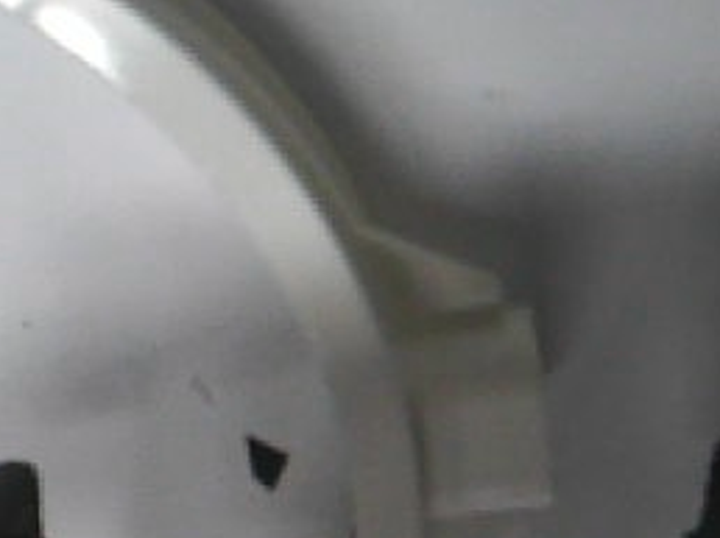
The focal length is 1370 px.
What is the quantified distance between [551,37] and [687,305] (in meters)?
0.030

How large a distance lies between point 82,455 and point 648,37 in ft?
0.231

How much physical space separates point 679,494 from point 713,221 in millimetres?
29

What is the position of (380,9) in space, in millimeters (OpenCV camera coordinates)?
(2, -24, 128)

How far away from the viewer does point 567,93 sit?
13.0 cm

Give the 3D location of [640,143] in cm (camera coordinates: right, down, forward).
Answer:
(2.7, -1.2, 13.1)

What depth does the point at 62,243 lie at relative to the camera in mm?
135

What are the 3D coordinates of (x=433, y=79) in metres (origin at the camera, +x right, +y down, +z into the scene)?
(0.007, -0.018, 0.130)

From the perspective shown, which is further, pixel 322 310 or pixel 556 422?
pixel 556 422

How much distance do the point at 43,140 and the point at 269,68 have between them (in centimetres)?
2.4

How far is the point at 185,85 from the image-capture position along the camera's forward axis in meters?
0.112

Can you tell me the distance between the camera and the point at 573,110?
0.130 meters

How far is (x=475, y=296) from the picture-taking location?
0.126 m

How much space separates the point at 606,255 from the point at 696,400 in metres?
0.018

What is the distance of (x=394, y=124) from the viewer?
5.16 inches

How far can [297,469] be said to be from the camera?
143mm

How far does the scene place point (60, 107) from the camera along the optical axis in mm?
131

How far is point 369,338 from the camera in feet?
0.393

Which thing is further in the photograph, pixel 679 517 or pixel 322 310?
pixel 679 517

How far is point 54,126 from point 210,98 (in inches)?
1.02
